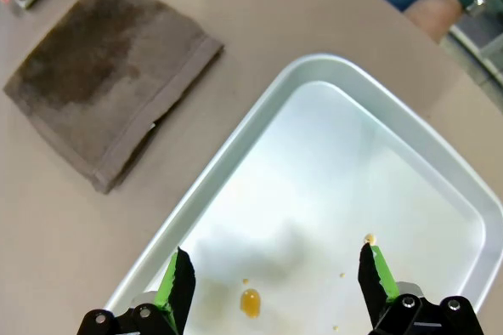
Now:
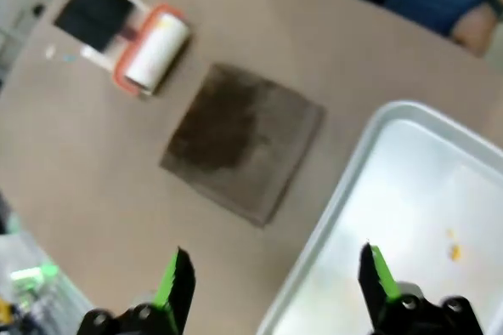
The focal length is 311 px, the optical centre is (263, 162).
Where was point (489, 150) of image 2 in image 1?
[435, 141]
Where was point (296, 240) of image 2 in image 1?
[151, 218]
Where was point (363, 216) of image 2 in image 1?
[249, 199]
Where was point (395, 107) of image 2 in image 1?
[318, 60]
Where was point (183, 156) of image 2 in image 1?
[31, 81]
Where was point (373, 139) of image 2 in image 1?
[281, 94]
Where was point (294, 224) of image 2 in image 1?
[150, 196]
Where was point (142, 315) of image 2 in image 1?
on the gripper
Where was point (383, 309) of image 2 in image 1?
on the gripper
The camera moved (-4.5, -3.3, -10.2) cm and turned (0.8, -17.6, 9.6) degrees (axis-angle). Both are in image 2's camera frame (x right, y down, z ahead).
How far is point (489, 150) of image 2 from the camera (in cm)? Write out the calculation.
Match in image 1: (435, 141)
Lens distortion: too large to triangulate
Depth ≈ 29.9 cm
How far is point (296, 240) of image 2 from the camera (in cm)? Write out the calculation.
Match in image 1: (151, 218)
Lens distortion: too large to triangulate
Depth ≈ 35.2 cm
